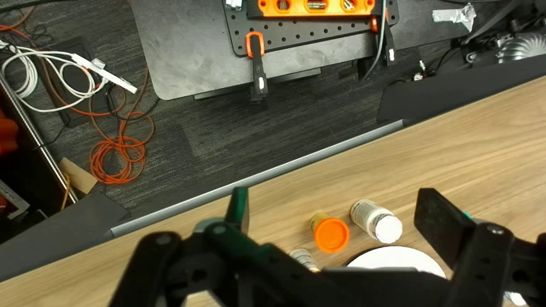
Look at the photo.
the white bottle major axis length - 3.5 in
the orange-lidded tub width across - 2.1 in
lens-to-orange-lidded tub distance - 17.8 in
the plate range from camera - 19.8 in
